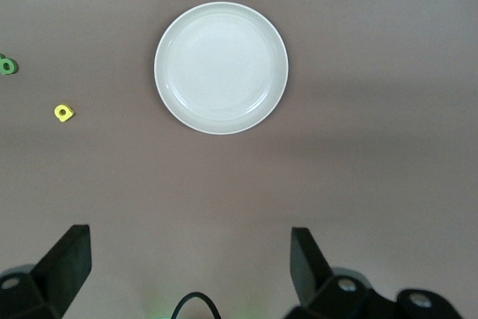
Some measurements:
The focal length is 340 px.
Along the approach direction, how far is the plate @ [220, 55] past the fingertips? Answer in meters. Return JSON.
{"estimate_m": 0.367}
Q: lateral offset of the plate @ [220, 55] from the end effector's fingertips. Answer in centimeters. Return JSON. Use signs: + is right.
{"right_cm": 2.1}
